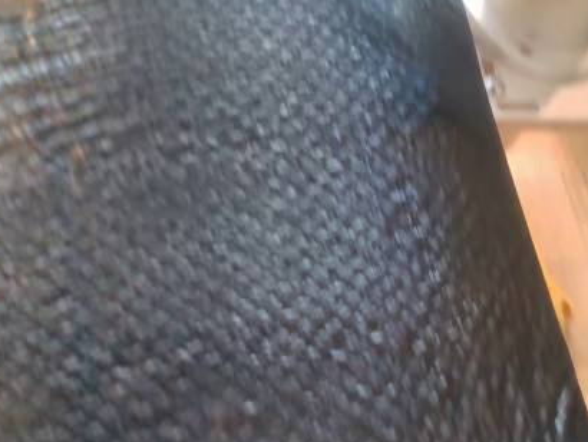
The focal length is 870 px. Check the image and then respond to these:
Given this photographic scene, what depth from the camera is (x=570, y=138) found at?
0.572 meters

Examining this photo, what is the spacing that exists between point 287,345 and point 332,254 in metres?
0.050

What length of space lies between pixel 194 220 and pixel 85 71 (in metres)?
0.089

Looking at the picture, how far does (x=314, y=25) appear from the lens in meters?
0.451

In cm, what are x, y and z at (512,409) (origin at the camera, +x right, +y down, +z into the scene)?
(9.5, 8.2, 38.2)

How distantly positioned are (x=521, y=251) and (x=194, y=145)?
16.7 centimetres

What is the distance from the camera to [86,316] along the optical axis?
1.152 ft

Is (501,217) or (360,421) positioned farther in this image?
(501,217)

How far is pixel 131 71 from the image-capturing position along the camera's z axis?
41.2 cm

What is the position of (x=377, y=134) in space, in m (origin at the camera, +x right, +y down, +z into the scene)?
(0.041, -0.043, 0.433)

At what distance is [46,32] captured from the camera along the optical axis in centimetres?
41.1

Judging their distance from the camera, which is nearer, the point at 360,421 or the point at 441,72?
the point at 360,421

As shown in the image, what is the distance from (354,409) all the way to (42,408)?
125 mm

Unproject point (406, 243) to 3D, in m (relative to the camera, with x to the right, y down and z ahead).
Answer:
(0.053, 0.010, 0.409)

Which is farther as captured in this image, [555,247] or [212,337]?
[555,247]

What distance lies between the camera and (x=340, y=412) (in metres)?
0.359

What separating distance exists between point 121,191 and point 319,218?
0.090 metres

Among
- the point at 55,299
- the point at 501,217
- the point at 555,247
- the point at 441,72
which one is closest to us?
the point at 55,299

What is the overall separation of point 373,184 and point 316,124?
41 mm

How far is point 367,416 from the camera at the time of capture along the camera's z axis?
0.361 meters

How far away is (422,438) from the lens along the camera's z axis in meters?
0.362

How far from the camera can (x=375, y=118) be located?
1.432ft

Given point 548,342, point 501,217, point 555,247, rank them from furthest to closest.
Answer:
point 555,247 → point 501,217 → point 548,342
